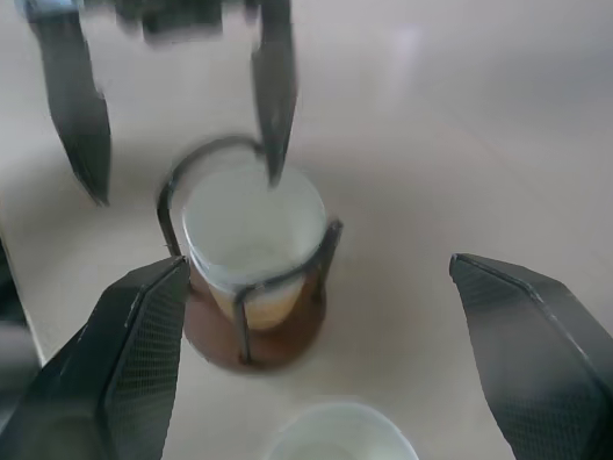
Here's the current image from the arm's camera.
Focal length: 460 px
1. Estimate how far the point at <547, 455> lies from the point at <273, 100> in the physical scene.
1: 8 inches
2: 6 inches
2
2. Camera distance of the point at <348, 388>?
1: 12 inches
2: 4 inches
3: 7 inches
1
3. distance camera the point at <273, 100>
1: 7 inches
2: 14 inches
1
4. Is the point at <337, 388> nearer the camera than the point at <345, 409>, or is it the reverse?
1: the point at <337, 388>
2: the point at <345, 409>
2
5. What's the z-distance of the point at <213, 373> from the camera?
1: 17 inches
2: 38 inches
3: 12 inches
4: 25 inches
3
